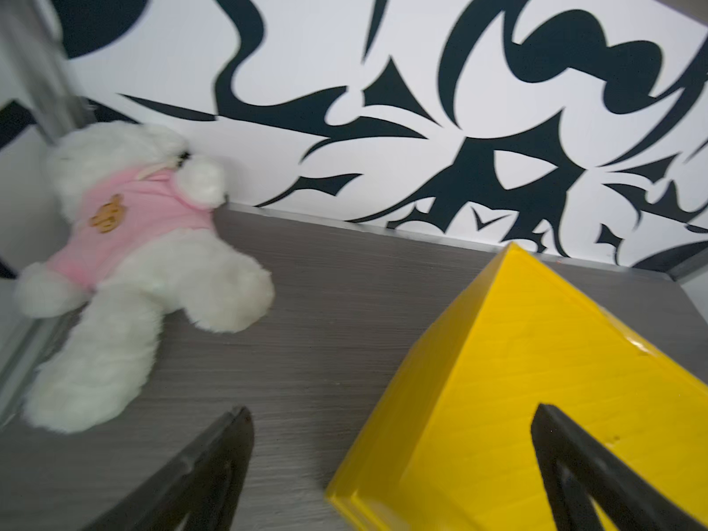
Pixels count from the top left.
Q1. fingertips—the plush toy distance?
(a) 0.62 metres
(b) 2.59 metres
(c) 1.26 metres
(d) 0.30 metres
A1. d

